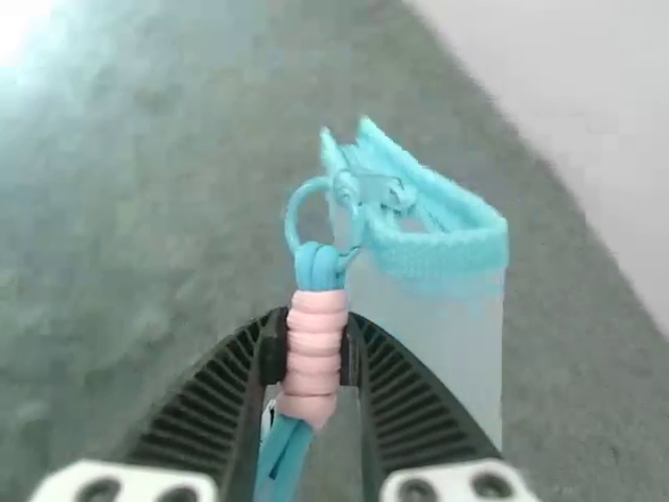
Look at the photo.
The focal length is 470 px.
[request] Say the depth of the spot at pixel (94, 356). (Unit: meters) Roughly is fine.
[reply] 0.26m.
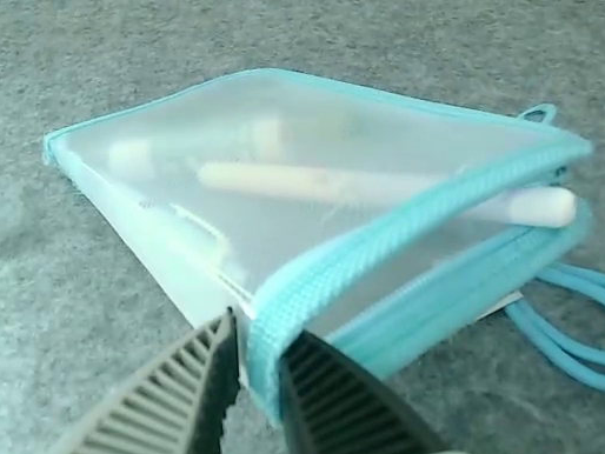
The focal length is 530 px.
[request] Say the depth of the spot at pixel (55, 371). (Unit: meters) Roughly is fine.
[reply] 0.20m.
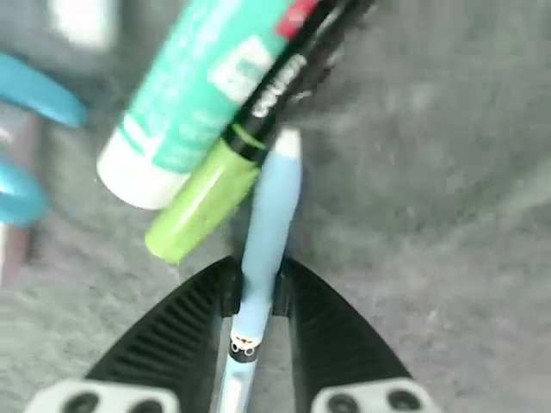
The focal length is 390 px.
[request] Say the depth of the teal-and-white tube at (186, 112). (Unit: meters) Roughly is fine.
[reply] 0.08m.
